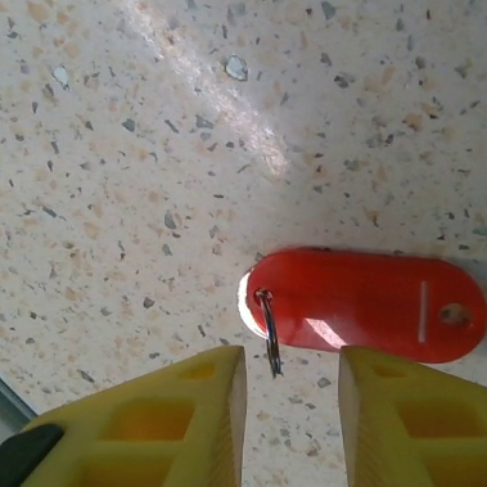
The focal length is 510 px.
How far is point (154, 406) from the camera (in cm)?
7.1
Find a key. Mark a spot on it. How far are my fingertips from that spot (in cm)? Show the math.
Where the fingertips would meet: at (292, 370), depth: about 9.3 cm
Key: at (365, 305), depth: about 10.2 cm
Ahead = object depth - fingertip depth = 10.2 - 9.3 = 0.9 cm
Right of the fingertips: about 1.5 cm
Down from the fingertips: about -1.0 cm
Total distance = sqrt(ahead^2 + right^2 + down^2) = sqrt(0.9^2 + 1.5^2 + (-1.0)^2) = 2.0 cm
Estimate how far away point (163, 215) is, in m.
0.11
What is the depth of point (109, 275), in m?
0.12
